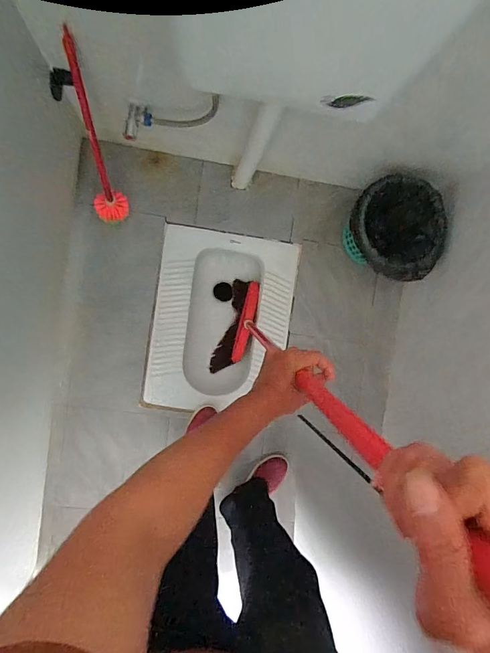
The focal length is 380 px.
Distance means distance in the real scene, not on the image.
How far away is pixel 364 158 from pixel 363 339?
56.7 cm

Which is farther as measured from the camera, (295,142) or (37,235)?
(295,142)

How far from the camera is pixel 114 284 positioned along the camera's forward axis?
1161 millimetres

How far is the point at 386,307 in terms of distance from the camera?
126.1cm

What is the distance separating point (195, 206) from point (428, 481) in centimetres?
116.9

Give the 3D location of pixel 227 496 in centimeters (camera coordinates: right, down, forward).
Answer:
(-5.6, 54.1, 119.5)

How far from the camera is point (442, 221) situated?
104.7 centimetres

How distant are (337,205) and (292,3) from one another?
0.531m

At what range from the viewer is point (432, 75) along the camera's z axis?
2.995 ft

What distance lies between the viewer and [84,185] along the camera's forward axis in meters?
1.063

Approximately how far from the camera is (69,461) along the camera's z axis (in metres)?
1.147

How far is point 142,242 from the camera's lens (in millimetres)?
1187

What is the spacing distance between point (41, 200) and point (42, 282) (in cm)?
21.7

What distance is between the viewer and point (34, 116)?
904 millimetres

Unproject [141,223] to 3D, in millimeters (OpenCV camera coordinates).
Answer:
(-325, -323, 1182)

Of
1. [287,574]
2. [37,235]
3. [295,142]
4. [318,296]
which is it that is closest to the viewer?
[287,574]

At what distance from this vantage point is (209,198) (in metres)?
1.218

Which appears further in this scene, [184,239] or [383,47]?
[184,239]

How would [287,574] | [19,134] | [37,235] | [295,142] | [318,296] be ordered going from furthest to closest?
[318,296] > [295,142] > [37,235] > [19,134] > [287,574]

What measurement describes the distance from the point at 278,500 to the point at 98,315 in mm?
812

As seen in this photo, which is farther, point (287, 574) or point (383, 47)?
point (383, 47)

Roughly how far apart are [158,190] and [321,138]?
0.519 m

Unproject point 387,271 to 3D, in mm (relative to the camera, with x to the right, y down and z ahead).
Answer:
(432, -167, 1139)
